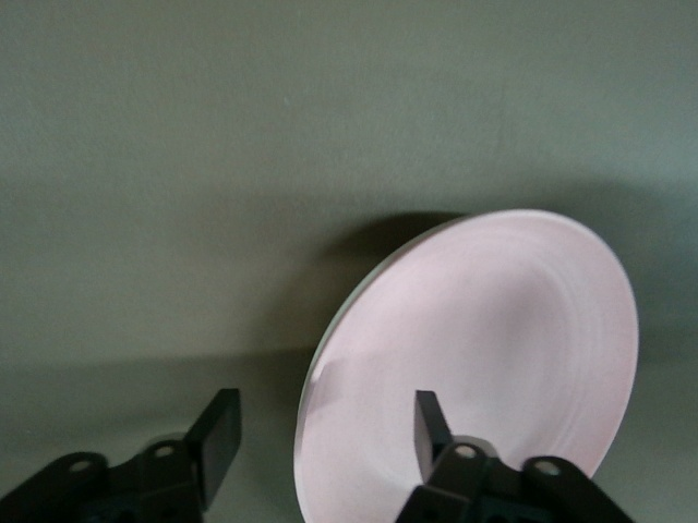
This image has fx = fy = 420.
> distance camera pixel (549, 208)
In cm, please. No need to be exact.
I'd say 22 centimeters.
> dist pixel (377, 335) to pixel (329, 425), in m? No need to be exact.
I get 0.05 meters.
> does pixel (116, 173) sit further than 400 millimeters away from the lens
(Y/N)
N.
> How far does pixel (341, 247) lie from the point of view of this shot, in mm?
I'd say 195 millimeters.
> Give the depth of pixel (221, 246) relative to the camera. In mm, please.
About 179 millimeters from the camera.
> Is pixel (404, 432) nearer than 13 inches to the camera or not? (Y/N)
Y.
